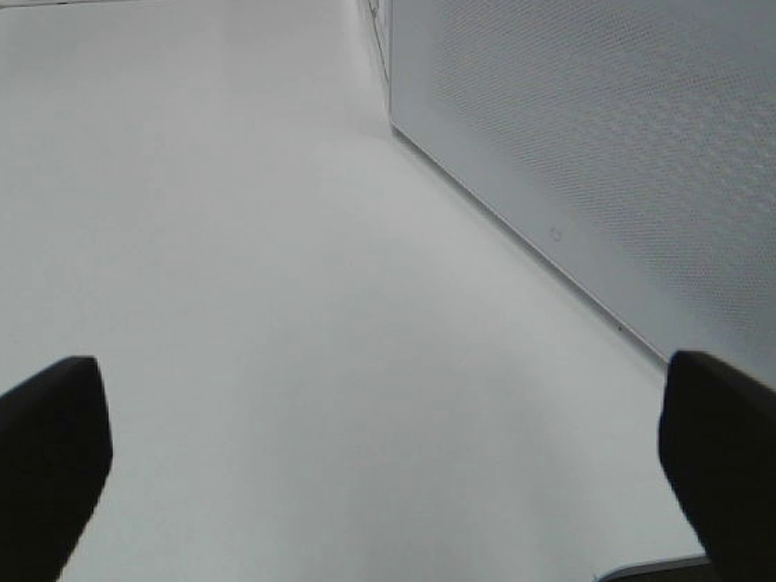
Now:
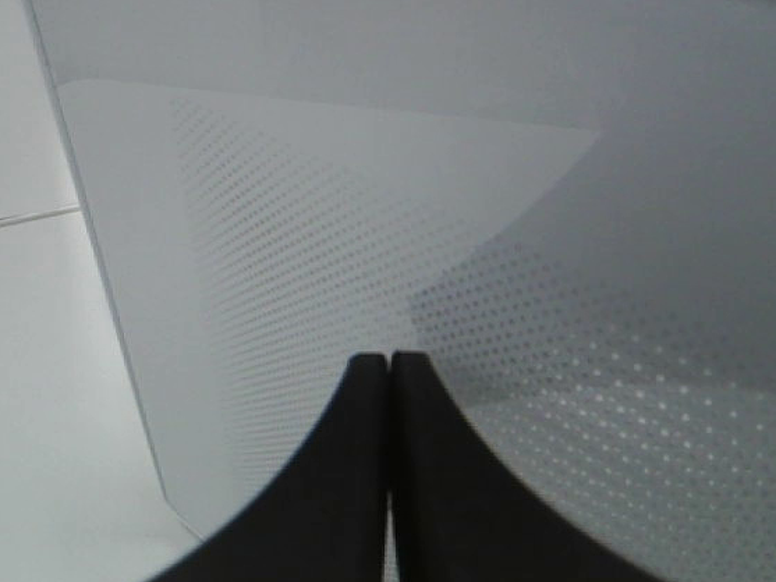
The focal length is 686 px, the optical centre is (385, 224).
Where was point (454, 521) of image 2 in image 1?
on the gripper
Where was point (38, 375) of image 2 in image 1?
[317, 56]
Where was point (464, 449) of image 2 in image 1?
on the gripper
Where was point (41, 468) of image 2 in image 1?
[318, 94]
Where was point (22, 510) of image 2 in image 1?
[310, 108]
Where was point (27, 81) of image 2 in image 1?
out of view
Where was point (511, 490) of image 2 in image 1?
on the gripper
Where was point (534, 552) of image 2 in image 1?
on the gripper
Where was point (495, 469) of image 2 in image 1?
on the gripper
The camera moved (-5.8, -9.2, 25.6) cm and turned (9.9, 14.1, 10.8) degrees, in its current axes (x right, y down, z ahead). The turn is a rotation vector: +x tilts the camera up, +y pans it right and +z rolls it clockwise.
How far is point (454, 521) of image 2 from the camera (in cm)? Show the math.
Same point in image 1: it moves with the camera, so can't triangulate
Depth by eye: about 7.0 cm
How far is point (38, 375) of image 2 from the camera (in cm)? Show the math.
Same point in image 1: (317, 56)
Lens distortion: small
Without the rotation = (317, 56) rotated by (-9.9, -14.1, -10.8) degrees = (122, 204)
Parallax in y = 204 - 375 = -171 px
Pixels from centre = 204 - 224 = -20 px
Depth = (focal length * move down - pixels from centre * move ahead) / parallax = (686 * (-9.2) - (-20) * 25.6) / (-171) = (-6311.2 - (-512)) / (-171) = -5799.2 / (-171) = 33.9 cm
